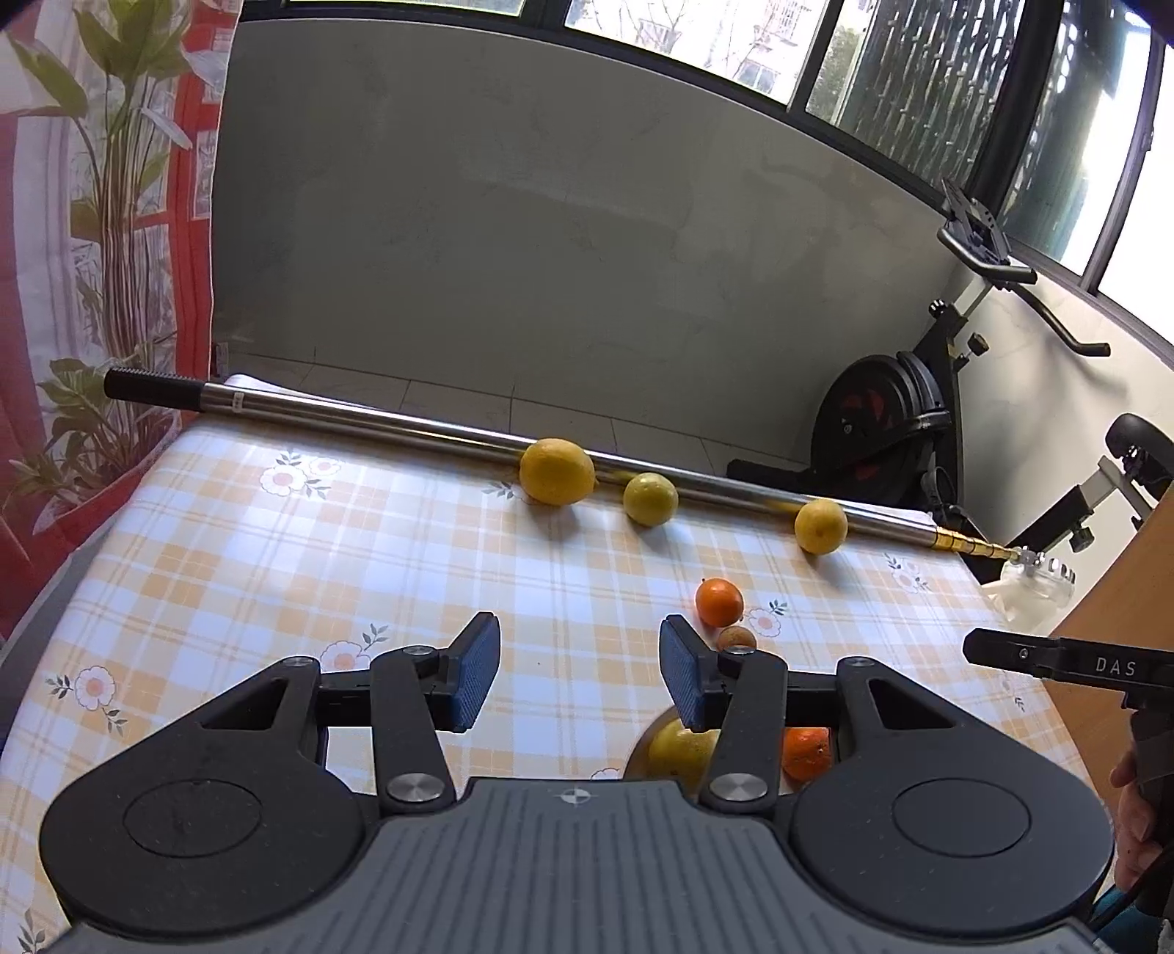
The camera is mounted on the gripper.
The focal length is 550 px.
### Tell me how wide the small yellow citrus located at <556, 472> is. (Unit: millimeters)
61 millimeters

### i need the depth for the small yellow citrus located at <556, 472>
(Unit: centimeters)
44.1 centimeters

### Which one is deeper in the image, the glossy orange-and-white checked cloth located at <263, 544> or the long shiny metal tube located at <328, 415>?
the long shiny metal tube

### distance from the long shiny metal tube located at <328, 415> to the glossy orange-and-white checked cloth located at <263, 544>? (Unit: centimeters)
15.0 centimeters

